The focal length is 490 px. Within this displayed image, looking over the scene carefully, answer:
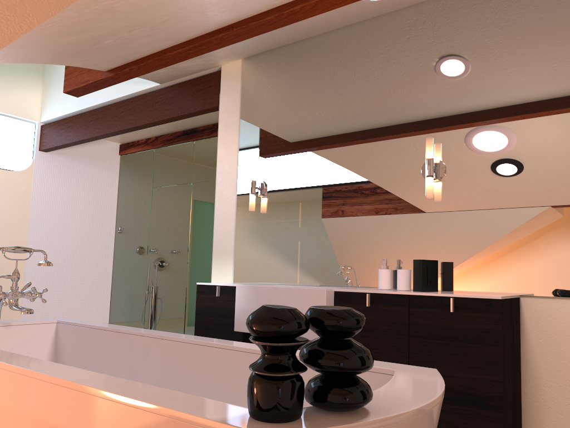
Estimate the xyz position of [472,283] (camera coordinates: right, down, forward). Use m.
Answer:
(0.96, 0.25, 2.53)

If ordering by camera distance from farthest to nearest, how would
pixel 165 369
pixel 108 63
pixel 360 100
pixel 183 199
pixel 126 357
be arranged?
pixel 183 199 > pixel 360 100 > pixel 108 63 > pixel 126 357 > pixel 165 369

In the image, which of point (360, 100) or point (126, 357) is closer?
point (126, 357)

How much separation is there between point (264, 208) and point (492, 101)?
156 centimetres

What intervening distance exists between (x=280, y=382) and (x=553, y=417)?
6.45ft

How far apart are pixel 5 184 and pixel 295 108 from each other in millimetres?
3501

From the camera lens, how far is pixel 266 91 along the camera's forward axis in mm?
3524

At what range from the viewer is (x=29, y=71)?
5431mm

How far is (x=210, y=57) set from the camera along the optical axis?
11.0 ft

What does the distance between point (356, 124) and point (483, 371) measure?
162 cm

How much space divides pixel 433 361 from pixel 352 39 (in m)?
2.05

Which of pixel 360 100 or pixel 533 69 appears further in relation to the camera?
pixel 360 100

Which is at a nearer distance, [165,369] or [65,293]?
[165,369]

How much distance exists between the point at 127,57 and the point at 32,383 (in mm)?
1850

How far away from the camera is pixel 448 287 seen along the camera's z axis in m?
2.60

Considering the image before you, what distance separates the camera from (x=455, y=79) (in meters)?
2.71

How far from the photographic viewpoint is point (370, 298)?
8.08ft

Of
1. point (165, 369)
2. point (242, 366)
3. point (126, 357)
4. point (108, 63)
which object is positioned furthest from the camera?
point (108, 63)

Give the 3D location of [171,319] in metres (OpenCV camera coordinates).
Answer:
(-1.24, 0.94, 5.41)

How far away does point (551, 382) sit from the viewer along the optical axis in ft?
7.55

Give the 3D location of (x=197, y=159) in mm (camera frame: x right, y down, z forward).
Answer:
(-963, -813, 5417)

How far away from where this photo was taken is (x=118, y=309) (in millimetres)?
5984

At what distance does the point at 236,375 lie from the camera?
178cm
